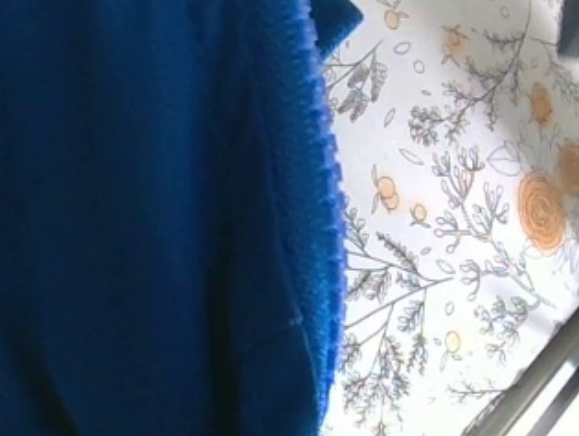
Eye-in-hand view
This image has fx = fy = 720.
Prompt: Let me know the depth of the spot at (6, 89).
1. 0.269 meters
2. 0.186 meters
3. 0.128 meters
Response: 3. 0.128 meters

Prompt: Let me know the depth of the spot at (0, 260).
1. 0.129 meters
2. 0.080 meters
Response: 1. 0.129 meters

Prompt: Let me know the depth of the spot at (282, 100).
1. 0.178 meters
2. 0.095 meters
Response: 2. 0.095 meters

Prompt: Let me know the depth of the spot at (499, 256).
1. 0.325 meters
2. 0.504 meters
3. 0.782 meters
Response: 1. 0.325 meters

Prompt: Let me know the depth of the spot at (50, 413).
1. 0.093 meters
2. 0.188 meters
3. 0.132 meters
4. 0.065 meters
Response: 3. 0.132 meters

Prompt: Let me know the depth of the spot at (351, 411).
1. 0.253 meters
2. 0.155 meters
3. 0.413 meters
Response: 1. 0.253 meters

